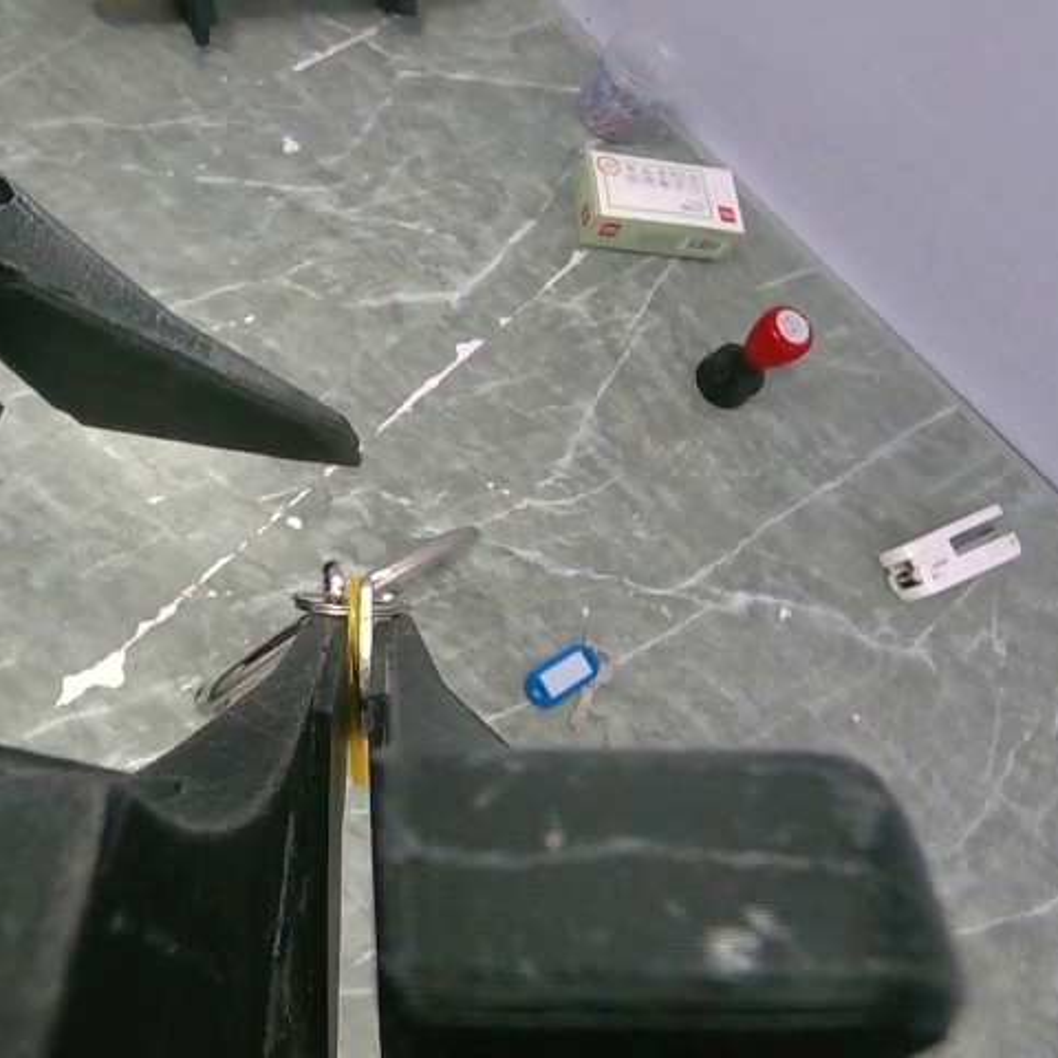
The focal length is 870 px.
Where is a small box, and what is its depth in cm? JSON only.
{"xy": [638, 203], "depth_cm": 58.0}
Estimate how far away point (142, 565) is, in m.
0.448
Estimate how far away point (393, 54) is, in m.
0.613
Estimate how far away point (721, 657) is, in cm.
52.6
